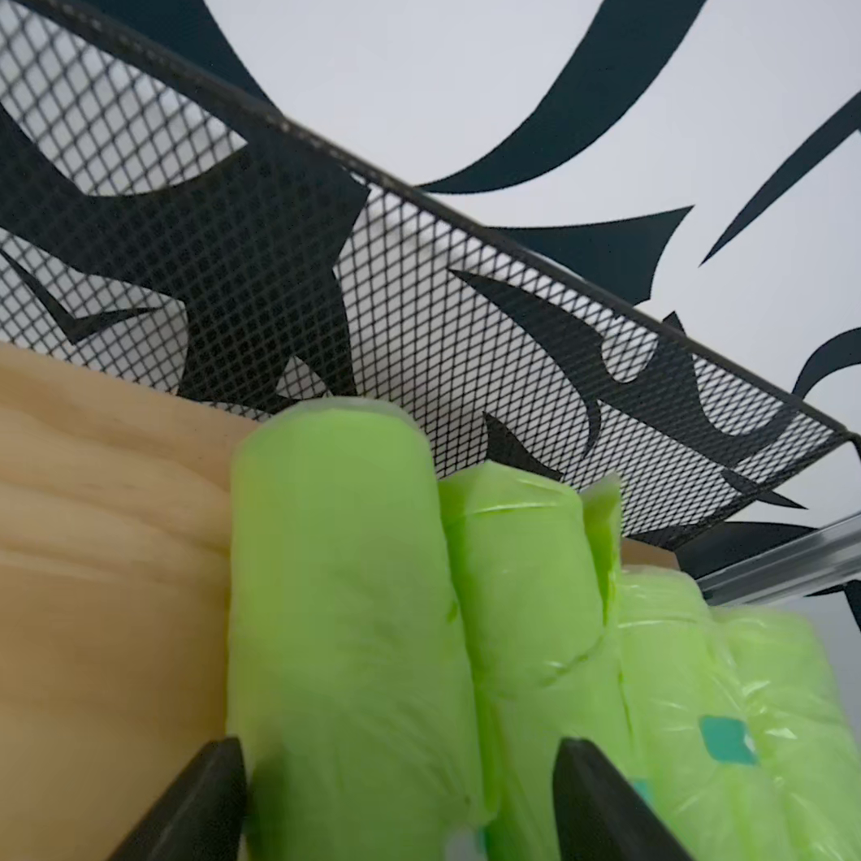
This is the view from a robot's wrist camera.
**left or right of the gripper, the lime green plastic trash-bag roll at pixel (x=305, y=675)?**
left

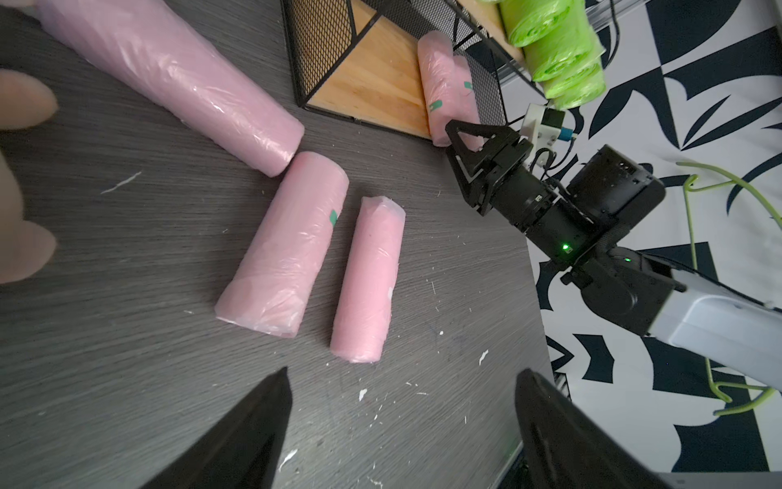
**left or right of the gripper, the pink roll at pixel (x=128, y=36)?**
left

